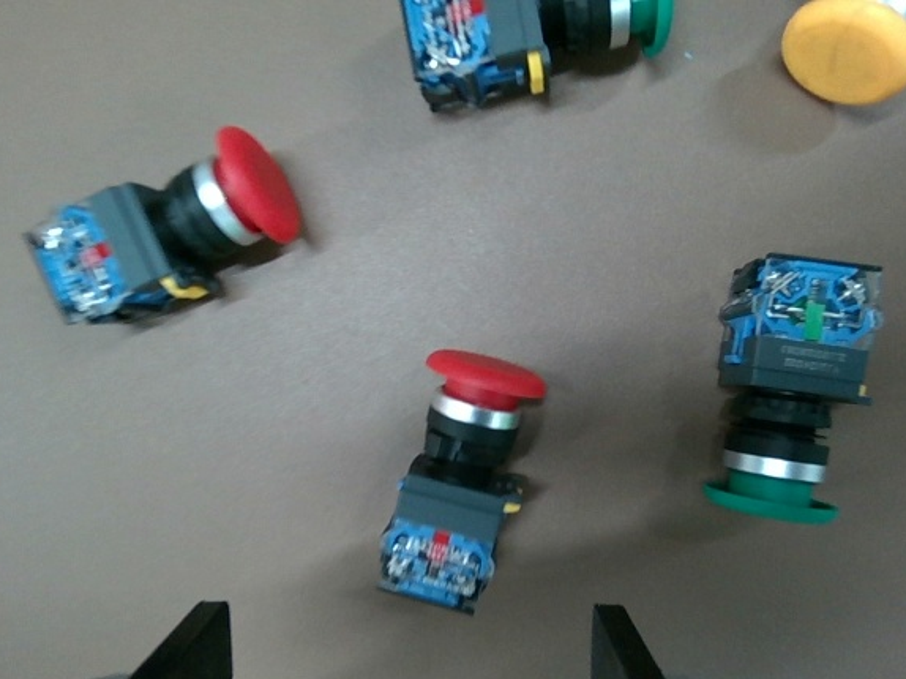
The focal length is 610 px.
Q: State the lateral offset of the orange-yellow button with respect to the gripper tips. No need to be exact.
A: right: 12 cm
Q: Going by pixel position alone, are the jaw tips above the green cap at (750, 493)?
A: no
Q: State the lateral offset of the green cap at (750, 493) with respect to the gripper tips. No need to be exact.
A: right: 10 cm
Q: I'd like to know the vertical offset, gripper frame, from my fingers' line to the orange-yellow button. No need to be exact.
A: up: 16 cm
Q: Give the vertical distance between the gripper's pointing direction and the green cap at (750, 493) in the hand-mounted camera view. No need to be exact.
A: up: 3 cm
